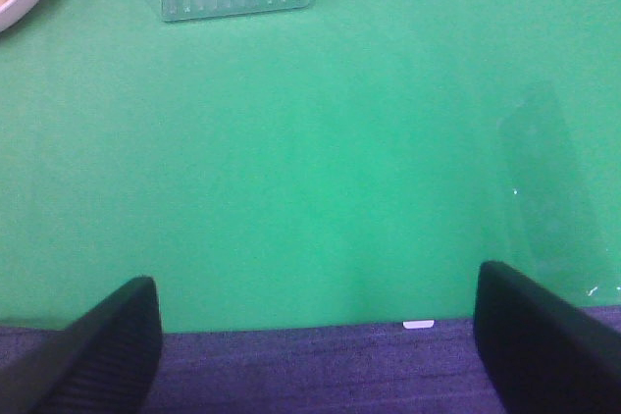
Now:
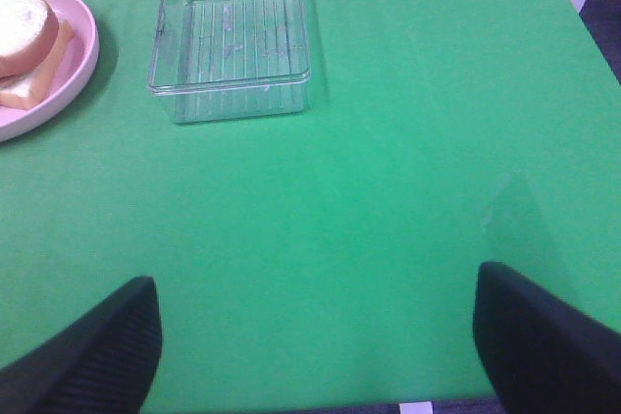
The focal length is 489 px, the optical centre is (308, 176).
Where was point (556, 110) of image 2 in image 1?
[598, 3]
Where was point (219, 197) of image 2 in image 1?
[216, 110]
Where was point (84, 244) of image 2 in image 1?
[77, 162]
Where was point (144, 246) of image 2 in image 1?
[141, 164]
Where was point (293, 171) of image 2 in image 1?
[297, 79]
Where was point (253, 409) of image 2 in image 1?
[261, 329]
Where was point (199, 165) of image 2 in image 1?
[193, 72]
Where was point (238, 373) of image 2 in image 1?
[245, 294]
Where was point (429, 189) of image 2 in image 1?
[446, 100]
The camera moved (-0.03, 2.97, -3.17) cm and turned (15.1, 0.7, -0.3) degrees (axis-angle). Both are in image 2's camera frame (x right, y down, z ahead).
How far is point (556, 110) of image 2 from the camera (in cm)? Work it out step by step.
Same point in image 1: (598, 3)
Lens distortion: small
Corrected for the turn = (598, 3) rotated by (-15.1, -0.7, 0.3) degrees = (575, 141)
Disparity in y = 141 - 110 = 31 px
Pixels from centre = 141 - 176 = -35 px
Depth = (focal length * move down - pixels from centre * move ahead) / disparity = (489 * 2.97 - (-35) * (-3.17)) / 31 = (1452.33 - 110.95) / 31 = 1341.38 / 31 = 43.3 cm
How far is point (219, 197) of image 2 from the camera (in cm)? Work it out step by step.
Same point in image 1: (216, 110)
Lens distortion: small
Corrected for the turn = (216, 110) rotated by (-15.1, -0.7, 0.3) degrees = (210, 239)
Disparity in y = 239 - 197 = 42 px
Pixels from centre = 239 - 176 = 63 px
Depth = (focal length * move down - pixels from centre * move ahead) / disparity = (489 * 2.97 - 63 * (-3.17)) / 42 = (1452.33 - (-199.71)) / 42 = 1652.04 / 42 = 39.3 cm
